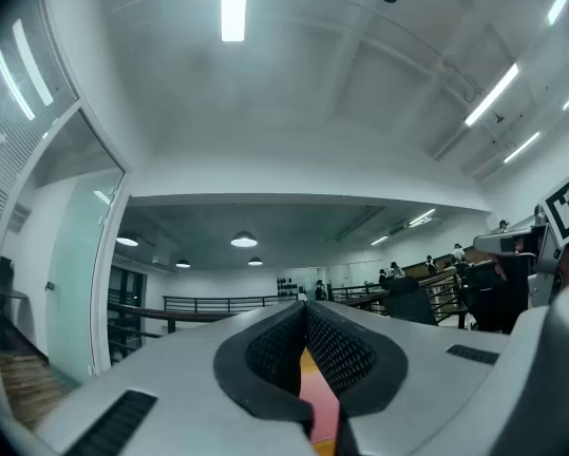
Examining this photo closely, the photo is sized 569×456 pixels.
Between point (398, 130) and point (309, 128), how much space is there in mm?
2068

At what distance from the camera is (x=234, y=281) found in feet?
25.712

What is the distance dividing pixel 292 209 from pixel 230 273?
5.028m

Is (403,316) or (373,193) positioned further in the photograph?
(373,193)

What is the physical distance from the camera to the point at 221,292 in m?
7.566

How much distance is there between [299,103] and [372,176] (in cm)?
176.3

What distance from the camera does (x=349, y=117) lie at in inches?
99.62

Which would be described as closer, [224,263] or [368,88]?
[368,88]

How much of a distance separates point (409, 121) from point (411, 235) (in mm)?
5656

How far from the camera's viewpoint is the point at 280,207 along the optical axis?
5052 mm

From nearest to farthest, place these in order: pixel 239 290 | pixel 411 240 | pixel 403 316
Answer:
pixel 403 316 < pixel 411 240 < pixel 239 290

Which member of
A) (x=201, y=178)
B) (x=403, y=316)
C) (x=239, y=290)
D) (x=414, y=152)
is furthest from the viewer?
(x=239, y=290)

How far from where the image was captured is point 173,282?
24.060ft

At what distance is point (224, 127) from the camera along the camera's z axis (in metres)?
2.244

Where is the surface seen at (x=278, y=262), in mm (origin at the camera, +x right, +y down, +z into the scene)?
(-316, 1647, 7601)

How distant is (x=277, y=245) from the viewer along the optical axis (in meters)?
7.795

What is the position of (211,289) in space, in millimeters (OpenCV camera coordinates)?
(-3692, 3096, 7544)

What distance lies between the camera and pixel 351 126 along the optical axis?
2.669m

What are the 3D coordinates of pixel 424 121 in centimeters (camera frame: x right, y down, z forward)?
(298.3, -231.9, 228.4)

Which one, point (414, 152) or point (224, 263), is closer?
point (414, 152)

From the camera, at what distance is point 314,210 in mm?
5334

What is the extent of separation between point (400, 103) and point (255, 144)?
2843 millimetres

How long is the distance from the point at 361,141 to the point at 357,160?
0.603m
